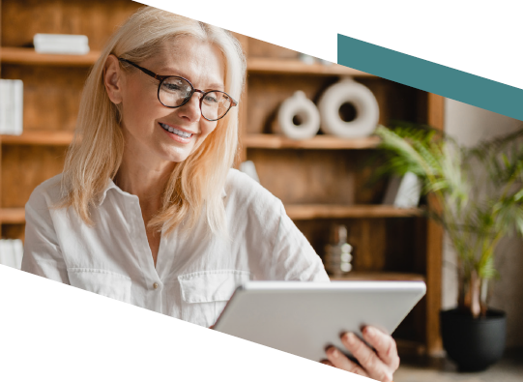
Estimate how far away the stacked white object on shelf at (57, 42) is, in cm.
250.6
